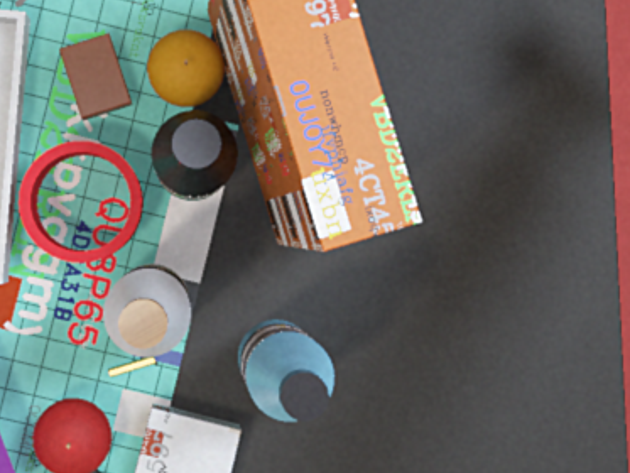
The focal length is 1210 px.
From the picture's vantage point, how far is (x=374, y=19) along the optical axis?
984mm

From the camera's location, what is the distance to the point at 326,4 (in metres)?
0.667

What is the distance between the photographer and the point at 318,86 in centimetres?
66.6

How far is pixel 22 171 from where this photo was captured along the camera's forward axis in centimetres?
95.2

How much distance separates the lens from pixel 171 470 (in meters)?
0.937

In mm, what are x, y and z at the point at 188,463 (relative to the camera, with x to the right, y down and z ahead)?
(-98, 176, 939)

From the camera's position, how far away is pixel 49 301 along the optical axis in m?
0.955

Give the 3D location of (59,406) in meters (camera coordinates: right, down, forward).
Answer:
(-0.194, 0.129, 0.916)

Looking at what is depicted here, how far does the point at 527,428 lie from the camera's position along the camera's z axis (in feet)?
3.282

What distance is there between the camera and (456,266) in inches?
39.10

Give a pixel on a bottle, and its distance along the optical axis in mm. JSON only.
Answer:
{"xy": [286, 370], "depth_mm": 778}
